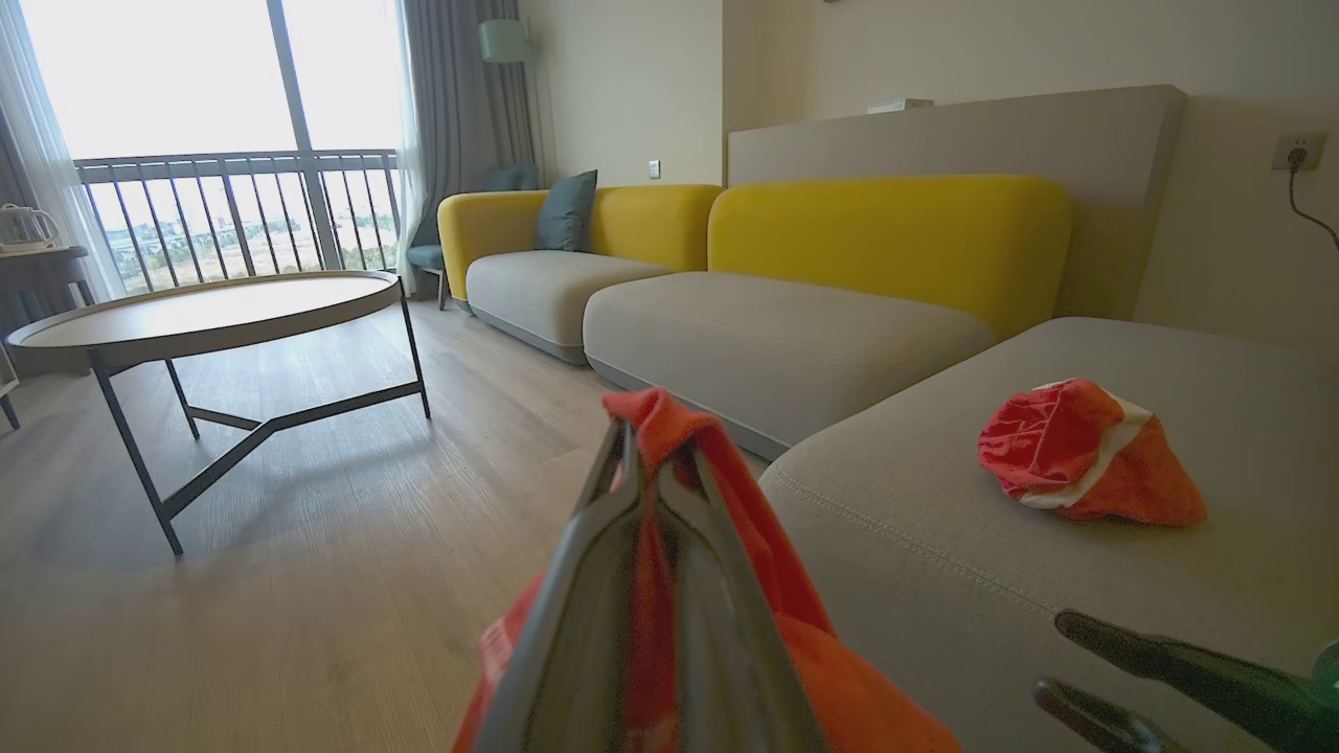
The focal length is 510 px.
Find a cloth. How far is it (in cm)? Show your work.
Pixel: (1081, 461)
Edge pixels: (1089, 519), (1098, 387)
Span in pixels = sqrt((1098 - 1089)^2 + (519 - 387)^2) = 132 px
Actual span: about 11.7 cm
Depth = focal length * actual span / span in pixels = 510 * 11.7 / 132 = 45.2 cm
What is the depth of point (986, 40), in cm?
154.4
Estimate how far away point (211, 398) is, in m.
1.758
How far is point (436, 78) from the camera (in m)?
2.942
